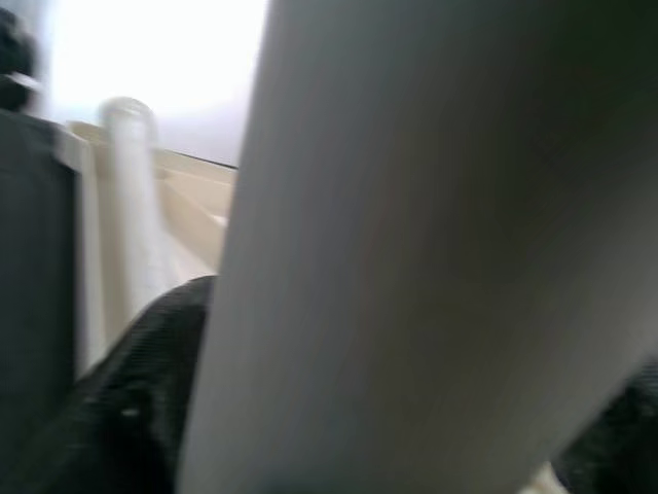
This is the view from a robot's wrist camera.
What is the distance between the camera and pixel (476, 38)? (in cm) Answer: 3.8
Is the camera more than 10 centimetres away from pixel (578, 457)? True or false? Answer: False.
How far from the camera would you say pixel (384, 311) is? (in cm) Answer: 4.9
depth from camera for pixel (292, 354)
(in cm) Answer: 5.5
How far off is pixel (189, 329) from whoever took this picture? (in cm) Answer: 6.5
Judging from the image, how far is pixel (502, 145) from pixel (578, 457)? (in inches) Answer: 2.1
